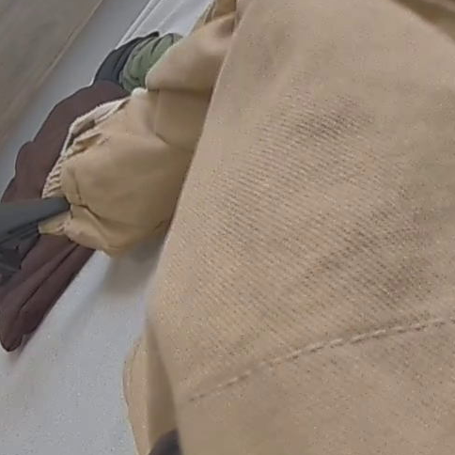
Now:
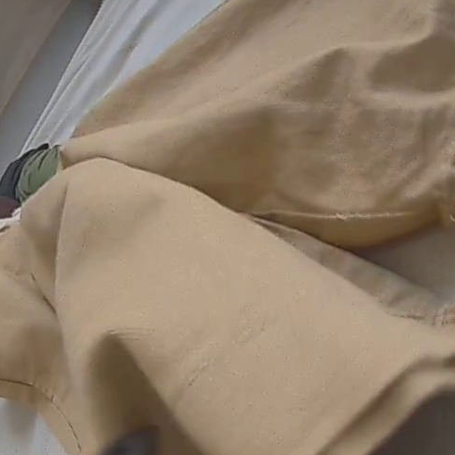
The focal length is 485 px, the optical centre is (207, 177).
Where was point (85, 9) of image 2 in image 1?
out of view
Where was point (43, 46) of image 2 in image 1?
out of view
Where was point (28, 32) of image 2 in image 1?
out of view
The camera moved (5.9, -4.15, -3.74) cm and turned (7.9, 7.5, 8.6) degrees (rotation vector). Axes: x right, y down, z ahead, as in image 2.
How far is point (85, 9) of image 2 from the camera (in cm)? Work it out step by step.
In image 1: out of view, so can't triangulate
Estimated depth ≈ 136.6 cm
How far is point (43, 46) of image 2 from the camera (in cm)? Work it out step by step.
In image 1: out of view, so can't triangulate
Estimated depth ≈ 125.6 cm
